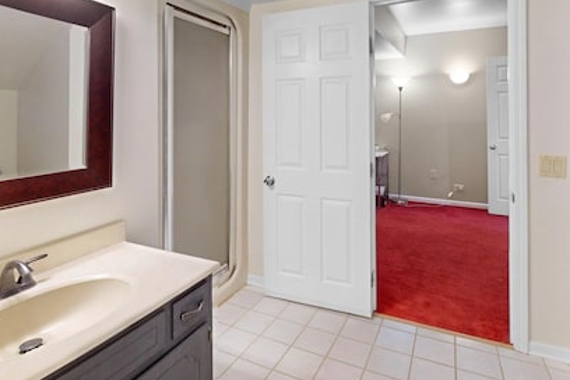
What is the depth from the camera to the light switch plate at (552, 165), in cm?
189.4
